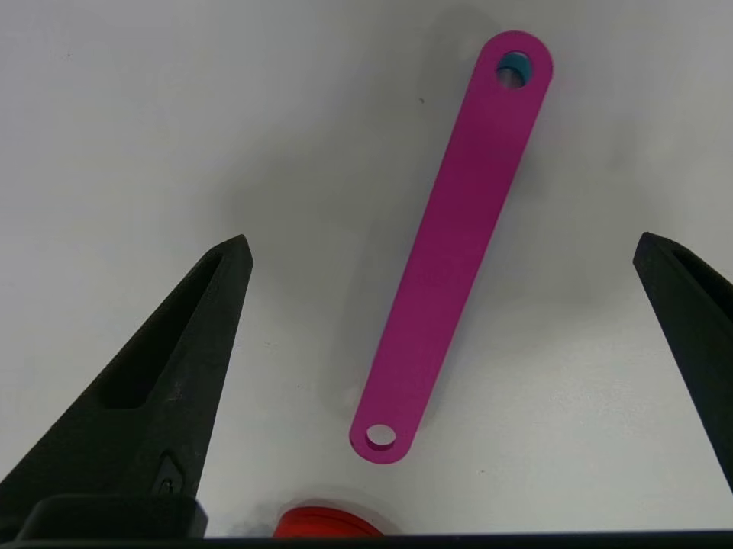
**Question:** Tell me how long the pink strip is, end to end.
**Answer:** 0.13 metres

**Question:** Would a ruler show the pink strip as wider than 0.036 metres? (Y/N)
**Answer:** N

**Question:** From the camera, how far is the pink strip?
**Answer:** 0.13 metres

